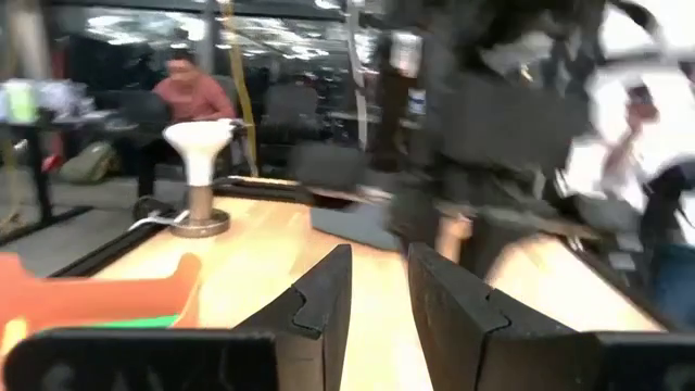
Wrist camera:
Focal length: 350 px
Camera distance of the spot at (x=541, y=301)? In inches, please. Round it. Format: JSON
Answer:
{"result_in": 18}
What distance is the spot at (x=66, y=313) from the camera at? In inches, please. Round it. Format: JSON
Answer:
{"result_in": 14}
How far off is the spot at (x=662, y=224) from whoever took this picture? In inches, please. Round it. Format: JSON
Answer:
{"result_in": 29}
